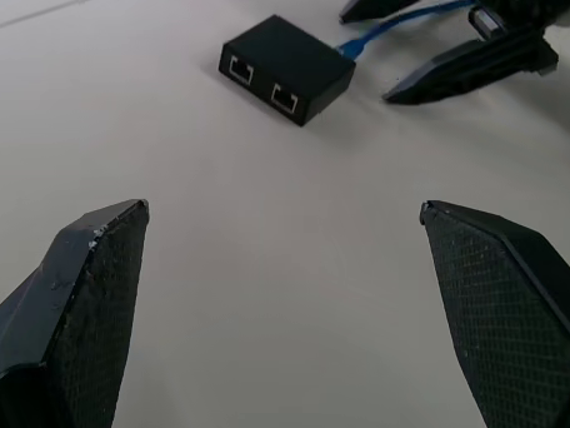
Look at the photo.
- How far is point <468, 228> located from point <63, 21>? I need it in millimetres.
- 222 millimetres.
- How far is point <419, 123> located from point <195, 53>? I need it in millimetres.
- 116 millimetres.
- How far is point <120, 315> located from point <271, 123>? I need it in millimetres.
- 158 millimetres.
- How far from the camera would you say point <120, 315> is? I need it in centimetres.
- 8.0 centimetres.
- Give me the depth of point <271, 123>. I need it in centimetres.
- 22.5 centimetres.
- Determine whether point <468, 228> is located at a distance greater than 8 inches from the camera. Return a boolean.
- False
